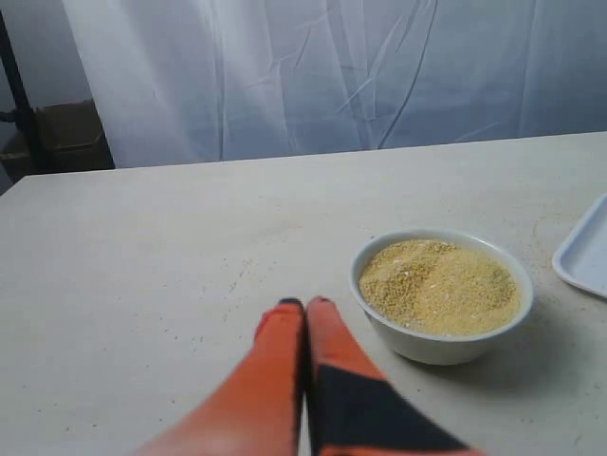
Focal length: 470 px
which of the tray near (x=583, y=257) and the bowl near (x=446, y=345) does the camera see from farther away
tray
